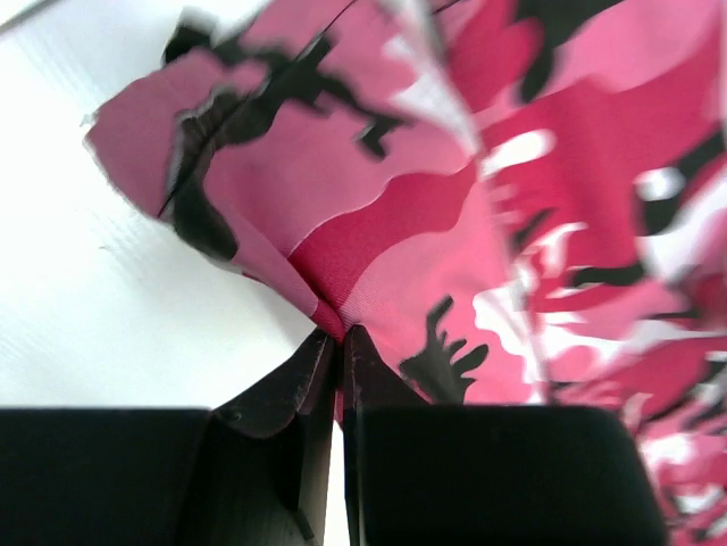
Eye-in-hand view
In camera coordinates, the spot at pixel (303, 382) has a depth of 0.097 m.
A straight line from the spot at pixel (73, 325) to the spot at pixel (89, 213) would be 0.065 m long.
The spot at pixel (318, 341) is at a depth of 0.128 m.
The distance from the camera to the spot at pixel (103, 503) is 0.030 m.
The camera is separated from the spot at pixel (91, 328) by 0.243 m.
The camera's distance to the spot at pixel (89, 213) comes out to 0.221 m.
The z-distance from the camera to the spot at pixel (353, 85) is 0.229 m.
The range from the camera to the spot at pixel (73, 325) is 0.240 m.
